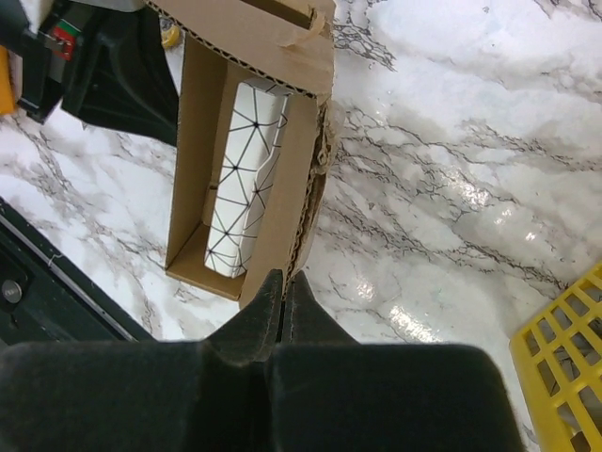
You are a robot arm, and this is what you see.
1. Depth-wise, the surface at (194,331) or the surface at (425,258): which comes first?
The surface at (425,258).
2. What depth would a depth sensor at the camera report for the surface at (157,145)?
About 38cm.
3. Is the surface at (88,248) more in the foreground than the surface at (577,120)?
No.
